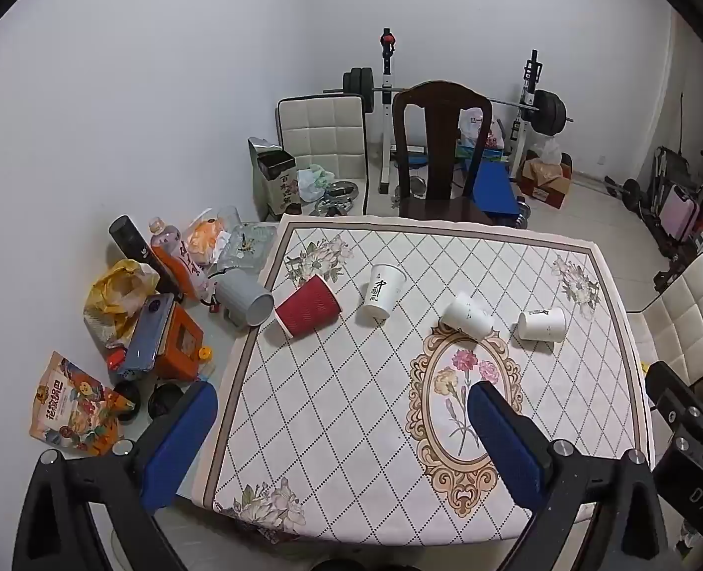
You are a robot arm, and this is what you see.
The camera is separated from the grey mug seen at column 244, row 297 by 56 cm.
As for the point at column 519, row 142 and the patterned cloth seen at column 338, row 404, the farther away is the point at column 519, row 142.
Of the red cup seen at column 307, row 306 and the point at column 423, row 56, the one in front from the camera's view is the red cup seen at column 307, row 306.
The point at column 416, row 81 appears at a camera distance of 182 cm.
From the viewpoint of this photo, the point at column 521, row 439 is 8 cm away.
